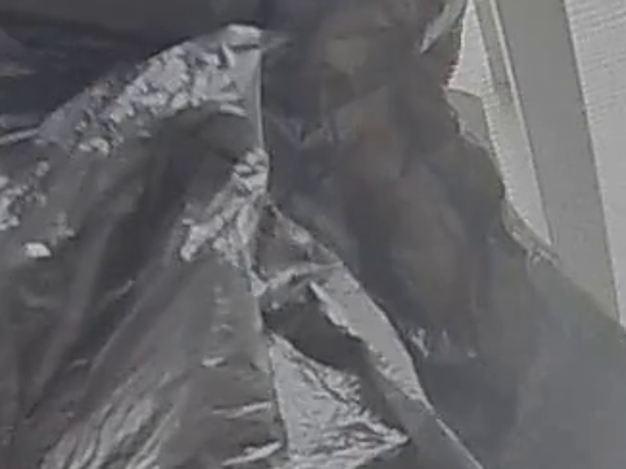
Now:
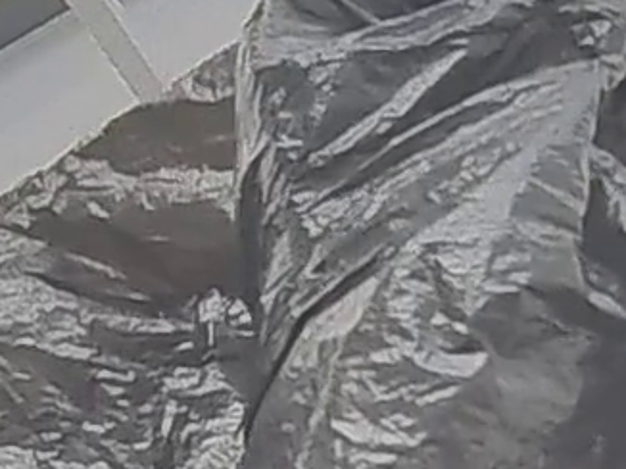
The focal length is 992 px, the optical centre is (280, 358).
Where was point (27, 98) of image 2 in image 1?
out of view
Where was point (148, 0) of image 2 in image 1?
hidden
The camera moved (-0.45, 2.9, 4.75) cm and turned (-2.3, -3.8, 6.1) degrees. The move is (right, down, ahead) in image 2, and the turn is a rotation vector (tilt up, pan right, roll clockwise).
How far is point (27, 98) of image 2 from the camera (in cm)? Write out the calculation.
Match in image 1: out of view, so can't triangulate
Depth ≈ 92.9 cm
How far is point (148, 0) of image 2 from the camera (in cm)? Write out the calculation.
Match in image 1: hidden, so can't triangulate
Depth ≈ 93.7 cm
